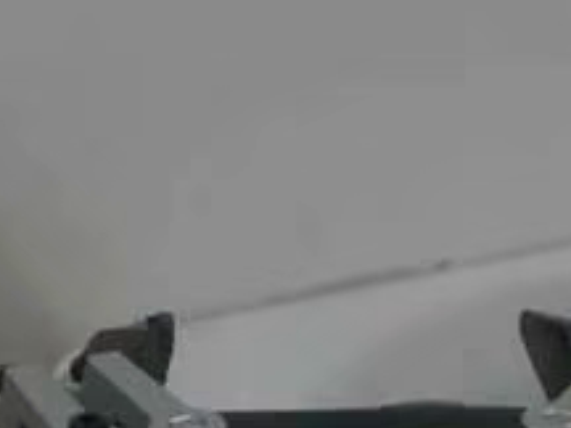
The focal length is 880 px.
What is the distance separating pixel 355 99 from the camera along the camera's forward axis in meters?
0.686

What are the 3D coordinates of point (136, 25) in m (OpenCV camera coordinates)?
(-0.118, -0.149, 0.677)

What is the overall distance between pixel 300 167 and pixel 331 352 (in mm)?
155

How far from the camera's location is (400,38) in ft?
2.191

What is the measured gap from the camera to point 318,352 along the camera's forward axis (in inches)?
25.25

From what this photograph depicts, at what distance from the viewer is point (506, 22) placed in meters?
0.659

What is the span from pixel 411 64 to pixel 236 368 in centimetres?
26.5

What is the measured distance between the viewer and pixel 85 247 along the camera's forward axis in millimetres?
742

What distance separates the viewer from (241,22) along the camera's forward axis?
2.202ft

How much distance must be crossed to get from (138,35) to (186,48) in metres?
0.039

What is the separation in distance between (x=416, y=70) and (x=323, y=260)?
175 mm

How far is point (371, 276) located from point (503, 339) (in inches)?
6.47

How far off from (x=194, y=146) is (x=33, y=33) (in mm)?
156

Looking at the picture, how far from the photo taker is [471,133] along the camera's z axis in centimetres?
69.0

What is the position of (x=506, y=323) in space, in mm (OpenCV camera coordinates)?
(153, 74, 611)

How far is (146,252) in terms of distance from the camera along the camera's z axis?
740 millimetres

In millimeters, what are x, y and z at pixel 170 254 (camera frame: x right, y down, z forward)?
(-96, 33, 739)

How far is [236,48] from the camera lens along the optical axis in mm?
679
